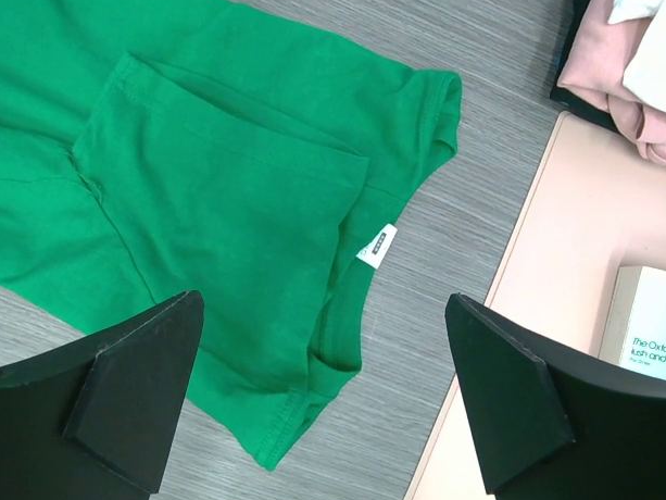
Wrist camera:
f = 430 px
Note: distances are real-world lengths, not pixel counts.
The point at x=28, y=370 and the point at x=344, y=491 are 0.261 m apart.
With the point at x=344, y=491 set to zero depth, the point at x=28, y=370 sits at -0.210 m.
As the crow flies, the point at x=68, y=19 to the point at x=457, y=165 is 0.264 m.
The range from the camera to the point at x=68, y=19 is 0.257 m.
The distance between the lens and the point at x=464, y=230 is 0.294 m.
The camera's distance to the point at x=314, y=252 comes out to 0.269 m.
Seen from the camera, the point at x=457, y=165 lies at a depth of 0.293 m.
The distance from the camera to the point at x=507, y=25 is 0.296 m.
